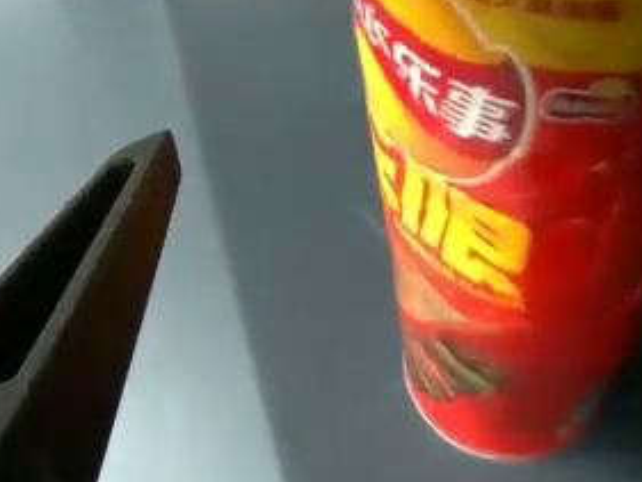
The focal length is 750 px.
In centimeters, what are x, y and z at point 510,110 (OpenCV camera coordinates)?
(2.3, -1.6, 8.8)

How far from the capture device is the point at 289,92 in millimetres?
346

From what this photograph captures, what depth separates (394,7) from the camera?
85 millimetres

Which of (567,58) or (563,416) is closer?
(567,58)

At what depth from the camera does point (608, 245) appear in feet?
0.377

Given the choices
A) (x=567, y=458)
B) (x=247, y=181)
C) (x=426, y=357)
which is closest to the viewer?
(x=426, y=357)

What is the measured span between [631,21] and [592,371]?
11.1 cm

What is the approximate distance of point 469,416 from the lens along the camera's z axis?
0.682 feet

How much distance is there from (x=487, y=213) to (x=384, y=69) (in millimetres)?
27

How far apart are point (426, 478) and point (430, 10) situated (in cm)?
19.8

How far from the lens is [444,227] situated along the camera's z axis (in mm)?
117

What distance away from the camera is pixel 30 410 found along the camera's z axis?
8.2cm

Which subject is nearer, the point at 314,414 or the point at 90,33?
the point at 314,414

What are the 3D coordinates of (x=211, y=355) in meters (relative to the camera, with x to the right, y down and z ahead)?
(-0.038, 0.040, 0.283)

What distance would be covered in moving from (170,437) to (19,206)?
12.7 cm

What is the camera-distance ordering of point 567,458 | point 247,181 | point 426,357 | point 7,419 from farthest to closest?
1. point 247,181
2. point 567,458
3. point 426,357
4. point 7,419

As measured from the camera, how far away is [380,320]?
0.280 m

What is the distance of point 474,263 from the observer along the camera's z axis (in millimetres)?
122

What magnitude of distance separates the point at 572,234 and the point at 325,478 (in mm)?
167

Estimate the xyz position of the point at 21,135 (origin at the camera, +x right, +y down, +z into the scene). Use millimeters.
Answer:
(-132, -48, 354)

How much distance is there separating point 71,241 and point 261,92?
256mm

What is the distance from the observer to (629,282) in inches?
5.05
